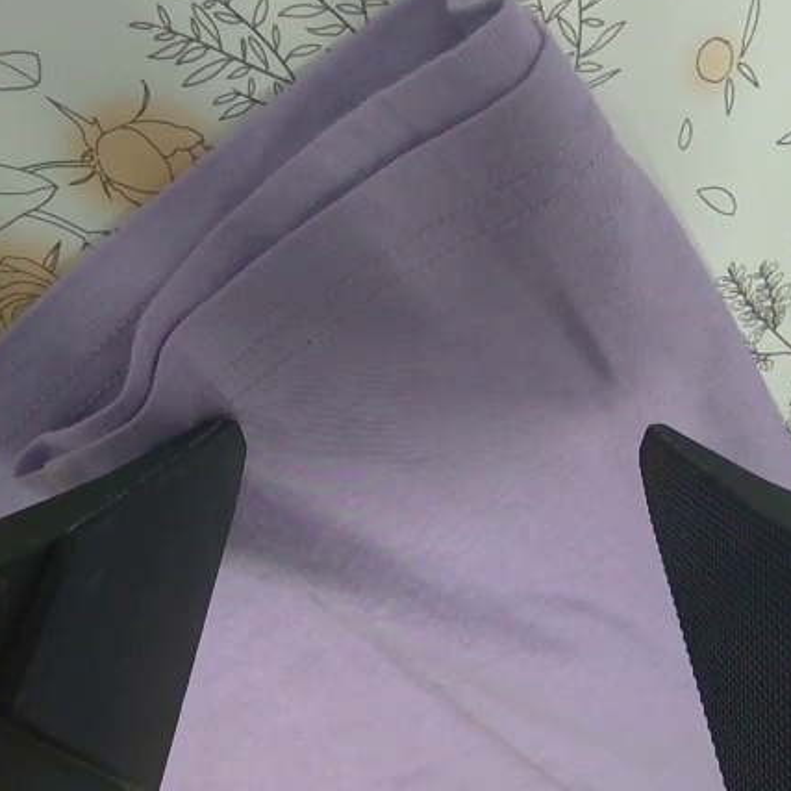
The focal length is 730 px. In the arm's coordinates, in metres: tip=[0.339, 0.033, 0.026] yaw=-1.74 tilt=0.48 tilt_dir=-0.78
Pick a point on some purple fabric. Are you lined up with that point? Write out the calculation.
Purple fabric: pixel (445, 304)
Spot straight below the gripper: (426, 423)
Error right in the picture ~ 0.004 m
Error up in the picture ~ 0.028 m
Picture right, in the arm's axes = (cos(yaw), sin(yaw)) = (cos(-1.74), sin(-1.74)) = (-0.168, -0.986)
Picture up, in the arm's axes = (-sin(yaw), cos(yaw)) = (0.986, -0.168)
Move = error right * picture right + error up * picture up = 0.004 * (-0.168, -0.986) + 0.028 * (0.986, -0.168) = (0.027, -0.009) m
Target = tip + move = (0.339, 0.033) + (0.027, -0.009) = (0.366, 0.024) m
Distance to move = sqrt(0.027**2 + (-0.009)**2) = 0.028 m
Lined up (within 0.02 m)? 0.028 >= 0.02, so no
